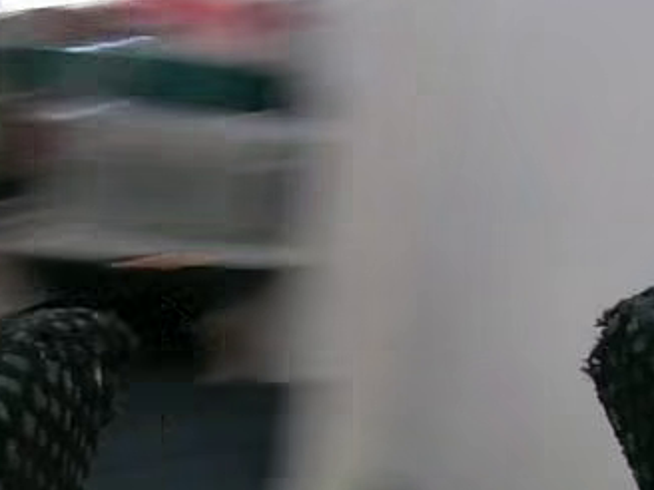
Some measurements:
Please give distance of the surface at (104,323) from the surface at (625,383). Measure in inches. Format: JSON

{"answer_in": 2.4}

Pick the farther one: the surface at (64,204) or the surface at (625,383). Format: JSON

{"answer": "surface at (64,204)"}

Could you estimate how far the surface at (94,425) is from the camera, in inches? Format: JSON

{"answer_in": 3.4}

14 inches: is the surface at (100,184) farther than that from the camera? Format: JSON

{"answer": true}

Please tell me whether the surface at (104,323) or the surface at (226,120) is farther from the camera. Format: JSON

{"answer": "surface at (226,120)"}

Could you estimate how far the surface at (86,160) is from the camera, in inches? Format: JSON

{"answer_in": 31.1}

